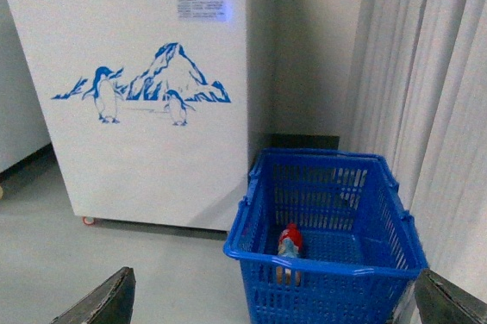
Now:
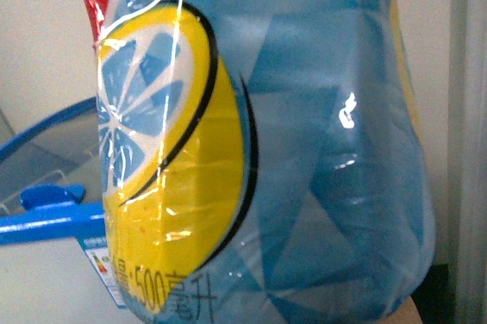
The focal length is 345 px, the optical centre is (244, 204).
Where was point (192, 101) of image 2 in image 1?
out of view
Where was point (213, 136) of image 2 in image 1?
out of view
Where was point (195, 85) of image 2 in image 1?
out of view
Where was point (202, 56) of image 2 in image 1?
out of view
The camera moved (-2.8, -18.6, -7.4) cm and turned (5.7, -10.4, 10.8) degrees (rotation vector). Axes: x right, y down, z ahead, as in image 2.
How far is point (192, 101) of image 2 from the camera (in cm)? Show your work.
Same point in image 1: out of view, so can't triangulate
Depth by eye ≈ 6.7 cm
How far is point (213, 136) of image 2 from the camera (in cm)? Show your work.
Same point in image 1: out of view, so can't triangulate
Depth by eye ≈ 6.7 cm
